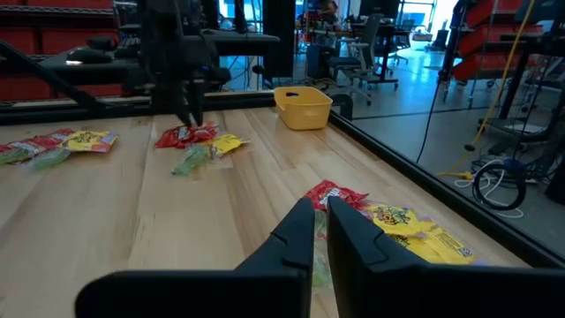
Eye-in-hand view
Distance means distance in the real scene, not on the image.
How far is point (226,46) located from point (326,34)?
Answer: 145.6 inches
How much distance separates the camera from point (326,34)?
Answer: 169.0 inches
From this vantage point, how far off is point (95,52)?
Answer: 36.8 inches
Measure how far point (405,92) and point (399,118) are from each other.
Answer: 52.9 inches
